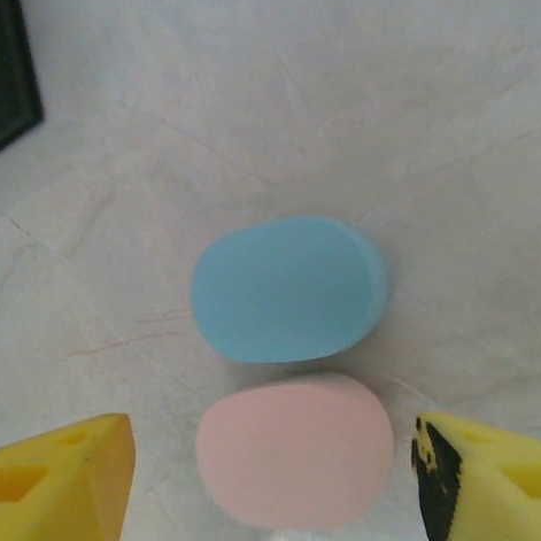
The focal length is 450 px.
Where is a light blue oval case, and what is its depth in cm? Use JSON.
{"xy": [286, 291], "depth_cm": 12.8}
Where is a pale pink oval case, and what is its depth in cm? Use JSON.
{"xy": [294, 454], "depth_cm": 12.5}
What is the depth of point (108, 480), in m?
0.081
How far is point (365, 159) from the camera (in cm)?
14.1
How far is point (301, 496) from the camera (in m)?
0.125
